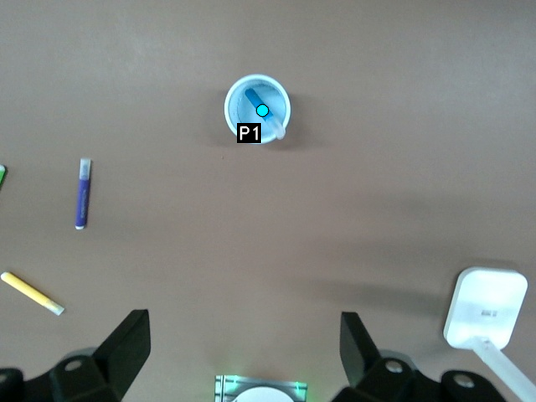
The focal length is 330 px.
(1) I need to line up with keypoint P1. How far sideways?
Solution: 0.003 m right
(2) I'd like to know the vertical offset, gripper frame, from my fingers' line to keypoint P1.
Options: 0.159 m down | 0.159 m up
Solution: 0.159 m up
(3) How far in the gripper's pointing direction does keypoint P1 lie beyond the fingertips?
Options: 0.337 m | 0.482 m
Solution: 0.337 m
